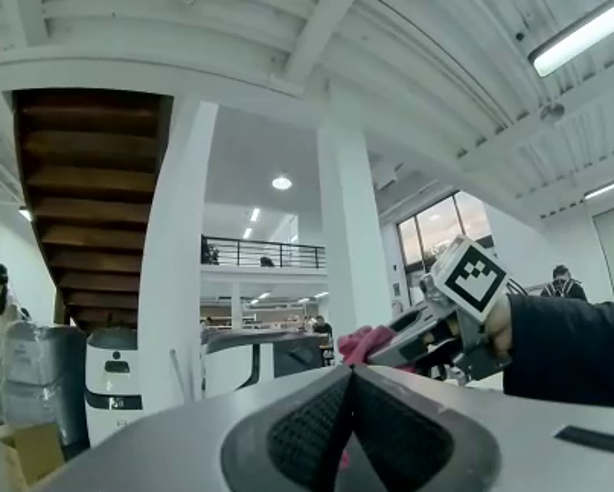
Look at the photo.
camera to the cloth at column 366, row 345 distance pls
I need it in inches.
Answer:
9.6 in
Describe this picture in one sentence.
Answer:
In a large white indoor space with a staircase and an upper level, a person's arm reaches in from the right with a gripper device near a pink cloth-like item, above a grey surface with a dark recessed opening.
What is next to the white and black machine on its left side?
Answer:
A grey object wrapped in clear plastic is to the left of the white and black machine.
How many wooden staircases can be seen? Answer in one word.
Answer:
One
